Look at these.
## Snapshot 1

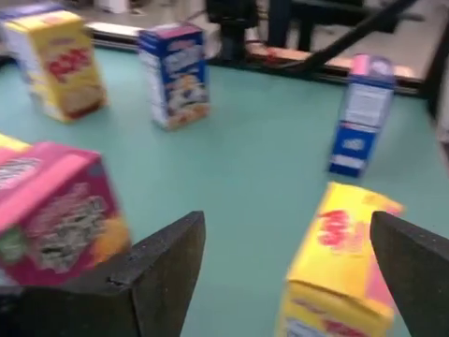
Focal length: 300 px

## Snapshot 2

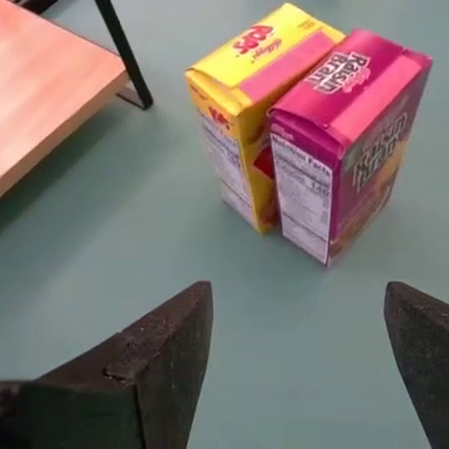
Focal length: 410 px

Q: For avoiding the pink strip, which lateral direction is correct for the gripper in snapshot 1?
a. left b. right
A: b. right
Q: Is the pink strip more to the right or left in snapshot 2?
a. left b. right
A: b. right
